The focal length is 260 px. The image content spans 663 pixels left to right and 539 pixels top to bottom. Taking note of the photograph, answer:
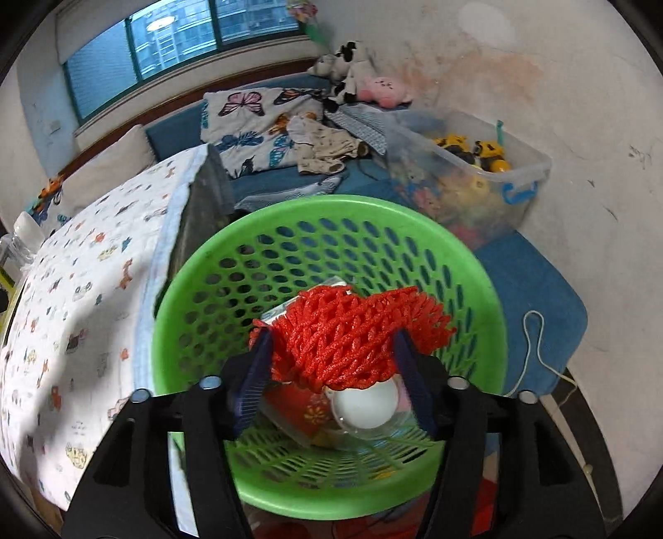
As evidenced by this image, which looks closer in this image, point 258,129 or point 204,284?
point 204,284

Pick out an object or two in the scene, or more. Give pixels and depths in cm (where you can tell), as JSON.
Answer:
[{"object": "clear storage bin", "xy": [517, 174]}, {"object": "round green basket", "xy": [476, 265], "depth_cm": 18.3}]

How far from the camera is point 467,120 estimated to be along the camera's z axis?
2.117 ft

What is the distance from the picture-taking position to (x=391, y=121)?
0.605m

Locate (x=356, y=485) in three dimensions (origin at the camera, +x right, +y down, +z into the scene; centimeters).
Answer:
(1.4, 12.8, 10.9)

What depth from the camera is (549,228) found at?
51.1 centimetres

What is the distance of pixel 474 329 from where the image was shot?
6.65 inches

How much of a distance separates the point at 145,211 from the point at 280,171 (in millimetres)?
715

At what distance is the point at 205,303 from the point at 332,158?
33.60 inches

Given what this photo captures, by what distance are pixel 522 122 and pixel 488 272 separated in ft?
1.431

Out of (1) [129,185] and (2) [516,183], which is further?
(1) [129,185]

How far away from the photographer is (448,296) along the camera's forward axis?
0.215 meters

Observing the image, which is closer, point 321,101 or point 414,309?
point 414,309

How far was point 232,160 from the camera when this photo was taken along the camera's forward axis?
98.3cm

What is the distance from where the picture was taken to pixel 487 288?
16.7cm

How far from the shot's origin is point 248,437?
0.588ft

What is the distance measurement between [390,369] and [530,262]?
66.0cm

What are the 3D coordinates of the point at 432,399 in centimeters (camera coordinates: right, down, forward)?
(3.1, 4.1, 6.8)
